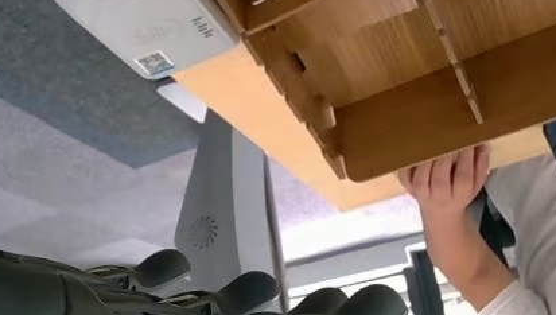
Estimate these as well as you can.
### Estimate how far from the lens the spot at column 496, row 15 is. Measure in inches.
14.5

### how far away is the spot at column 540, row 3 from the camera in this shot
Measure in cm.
36.1

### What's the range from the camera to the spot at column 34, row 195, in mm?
2430

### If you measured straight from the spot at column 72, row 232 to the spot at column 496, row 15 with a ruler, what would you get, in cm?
281.2

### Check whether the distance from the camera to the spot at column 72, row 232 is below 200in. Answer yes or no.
Yes.

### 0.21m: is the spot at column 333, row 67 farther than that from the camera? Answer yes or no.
Yes.

